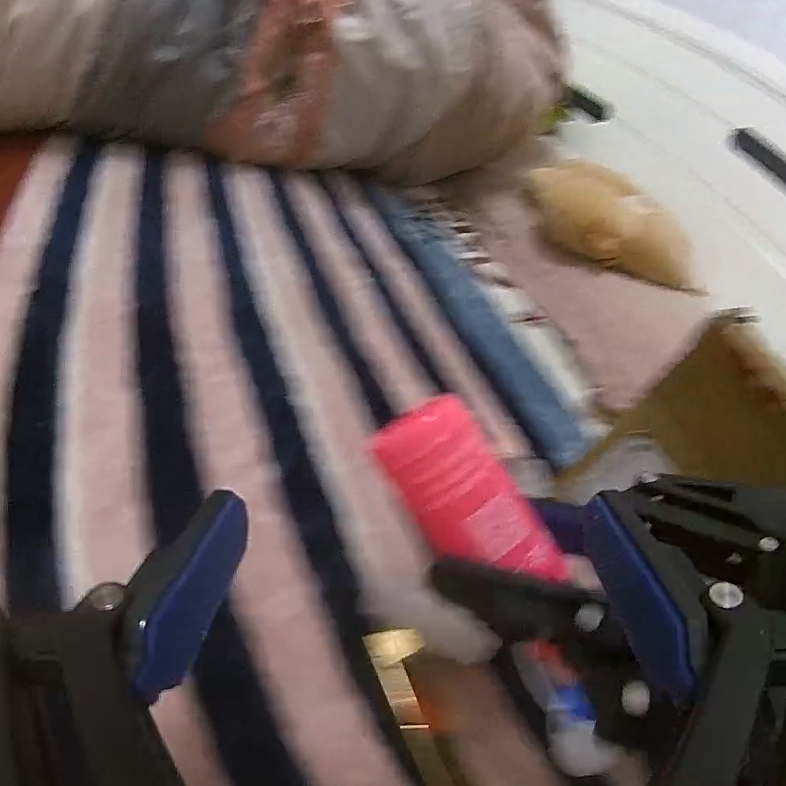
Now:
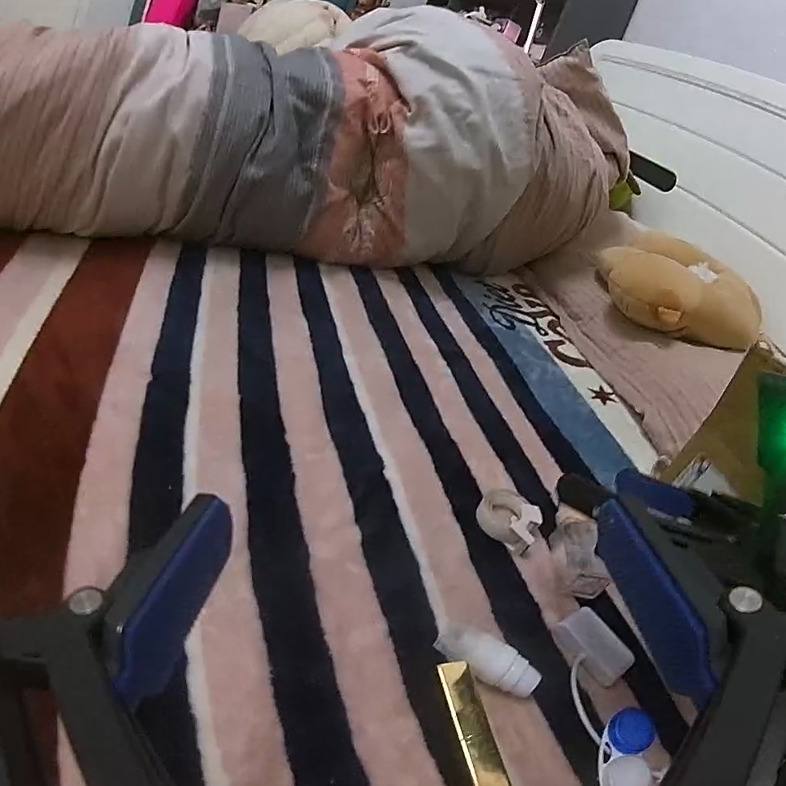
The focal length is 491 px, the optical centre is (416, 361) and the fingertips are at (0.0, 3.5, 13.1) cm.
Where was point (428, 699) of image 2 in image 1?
[370, 673]
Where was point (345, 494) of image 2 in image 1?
[258, 423]
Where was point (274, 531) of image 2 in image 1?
[176, 472]
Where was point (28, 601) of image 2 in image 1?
out of view
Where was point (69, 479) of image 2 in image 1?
out of view
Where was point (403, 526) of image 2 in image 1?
[325, 461]
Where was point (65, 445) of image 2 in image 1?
out of view
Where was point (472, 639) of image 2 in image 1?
[409, 597]
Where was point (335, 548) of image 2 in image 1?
[248, 490]
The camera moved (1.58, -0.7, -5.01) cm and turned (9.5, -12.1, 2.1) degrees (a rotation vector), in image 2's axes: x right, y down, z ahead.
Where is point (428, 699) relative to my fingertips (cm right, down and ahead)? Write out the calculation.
Match in image 1: (370, 673)
Lens distortion: too large to triangulate
Depth by eye ≈ 20.8 cm
Right of the camera ≈ 0.6 cm
Down from the camera ≈ 17.3 cm
From the fingertips = (right, down, depth) − fingertips = (0.6, 17.3, 20.8) − (0.0, 3.5, 13.1) = (0.6, 13.8, 7.7) cm
Would closing now pinch that exact spot? no
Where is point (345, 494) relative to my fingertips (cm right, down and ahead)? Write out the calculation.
Match in image 1: (258, 423)
Lens distortion: too large to triangulate
Depth by eye ≈ 30.9 cm
Right of the camera ≈ -4.6 cm
Down from the camera ≈ 8.6 cm
From the fingertips = (right, down, depth) − fingertips = (-4.6, 8.6, 30.9) − (0.0, 3.5, 13.1) = (-4.6, 5.1, 17.8) cm
Would closing now pinch that exact spot? no
